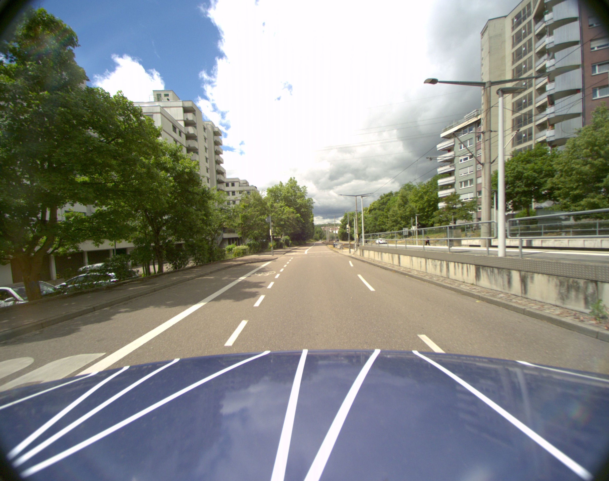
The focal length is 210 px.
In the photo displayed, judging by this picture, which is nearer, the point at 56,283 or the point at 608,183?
the point at 56,283

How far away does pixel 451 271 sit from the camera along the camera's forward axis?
6.78 meters

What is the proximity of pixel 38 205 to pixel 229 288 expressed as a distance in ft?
18.5

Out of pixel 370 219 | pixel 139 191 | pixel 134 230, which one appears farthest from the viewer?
pixel 370 219

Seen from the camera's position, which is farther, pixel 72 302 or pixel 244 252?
pixel 244 252

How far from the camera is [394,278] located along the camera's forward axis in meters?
8.44

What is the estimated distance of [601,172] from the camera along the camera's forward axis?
644 inches

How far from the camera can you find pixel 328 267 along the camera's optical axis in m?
12.2

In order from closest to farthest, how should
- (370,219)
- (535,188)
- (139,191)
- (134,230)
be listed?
(139,191) < (134,230) < (535,188) < (370,219)

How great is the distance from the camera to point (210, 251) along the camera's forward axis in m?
16.4

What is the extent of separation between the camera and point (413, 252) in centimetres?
907

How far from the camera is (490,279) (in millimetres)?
5411

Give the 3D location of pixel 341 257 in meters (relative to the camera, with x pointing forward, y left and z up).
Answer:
(18.17, -3.02, -1.26)

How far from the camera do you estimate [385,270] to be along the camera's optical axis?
10.7 m

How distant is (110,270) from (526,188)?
31.8m

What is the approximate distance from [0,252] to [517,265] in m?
12.0

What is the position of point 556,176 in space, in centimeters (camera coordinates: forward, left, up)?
(1736, -2035, 535)

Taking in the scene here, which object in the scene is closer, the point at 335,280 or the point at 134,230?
the point at 335,280

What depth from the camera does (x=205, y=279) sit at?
32.9 ft

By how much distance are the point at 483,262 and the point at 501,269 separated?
1.66 feet

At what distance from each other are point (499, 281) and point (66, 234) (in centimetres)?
1206

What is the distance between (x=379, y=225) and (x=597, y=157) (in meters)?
49.4

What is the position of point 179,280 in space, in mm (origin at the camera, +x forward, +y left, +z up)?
(9481, 5581, -1644)
